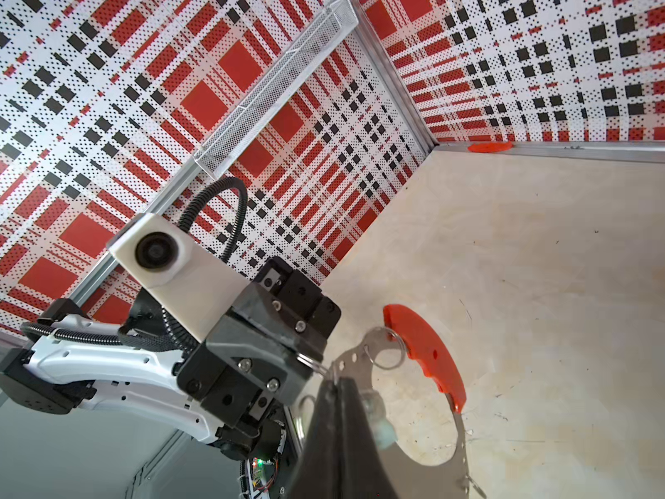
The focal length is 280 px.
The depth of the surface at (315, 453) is 6.5 centimeters.
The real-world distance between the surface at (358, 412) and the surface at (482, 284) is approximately 47.0 centimeters.
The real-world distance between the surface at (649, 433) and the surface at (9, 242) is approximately 101.0 centimeters.
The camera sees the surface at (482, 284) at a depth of 47.5 centimeters.
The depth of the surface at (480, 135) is 71.0 centimeters.
